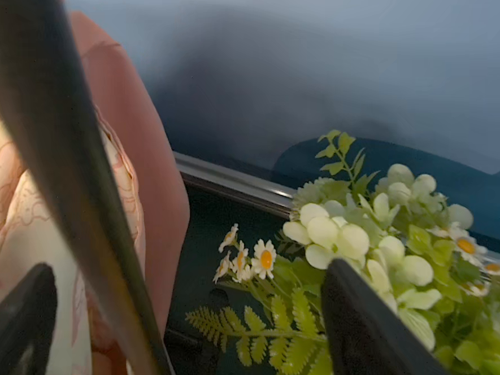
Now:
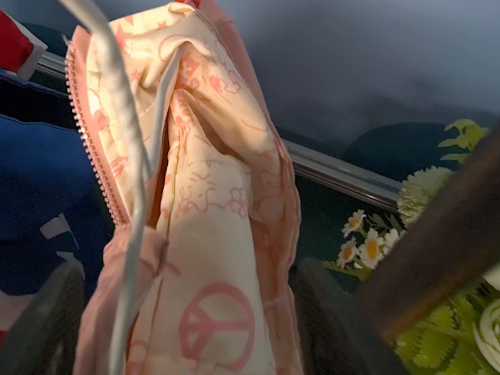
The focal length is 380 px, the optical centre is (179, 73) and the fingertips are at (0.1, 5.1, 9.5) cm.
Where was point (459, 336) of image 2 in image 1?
[322, 341]
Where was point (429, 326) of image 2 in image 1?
[296, 333]
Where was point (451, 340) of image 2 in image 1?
[315, 345]
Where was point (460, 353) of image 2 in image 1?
[320, 358]
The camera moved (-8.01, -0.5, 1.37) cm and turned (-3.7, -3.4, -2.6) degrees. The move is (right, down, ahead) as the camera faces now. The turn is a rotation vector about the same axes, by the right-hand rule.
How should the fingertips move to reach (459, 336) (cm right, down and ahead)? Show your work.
In image 1: (322, 341)
Lens distortion: small
Without the rotation = (322, 341) rotated by (3.7, 3.4, 2.6) degrees = (330, 318)
Parallax in x = 330 − 459 = -129 px
Pixels from centre = 330 − 179 = 151 px
Depth = (focal length × move right − pixels from centre × move ahead) / parallax = (380 × (-8.01) − 151 × 1.37) / (-129) = (-3043.8 − 206.87) / (-129) = -3250.67 / (-129) = 25.2 cm
Right of the camera ≈ 18.6 cm
Down from the camera ≈ 16.4 cm
From the fingertips = (right, down, depth) − fingertips = (18.6, 16.4, 25.2) − (0.1, 5.1, 9.5) = (18.5, 11.3, 15.7) cm
Between the fingers? no
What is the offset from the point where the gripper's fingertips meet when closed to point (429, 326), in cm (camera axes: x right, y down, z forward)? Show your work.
In image 1: (296, 333)
Lens distortion: small
Without the rotation = (296, 333) rotated by (3.7, 3.4, 2.6) degrees = (305, 308)
Parallax in x = 305 − 429 = -124 px
Pixels from centre = 305 − 179 = 126 px
Depth = (focal length × move right − pixels from centre × move ahead) / parallax = (380 × (-8.01) − 126 × 1.37) / (-124) = (-3043.8 − 172.62) / (-124) = -3216.42 / (-124) = 25.9 cm
Right of the camera ≈ 17.1 cm
Down from the camera ≈ 16.2 cm
From the fingertips = (right, down, depth) − fingertips = (17.1, 16.2, 25.9) − (0.1, 5.1, 9.5) = (17.0, 11.1, 16.4) cm
Between the fingers? no
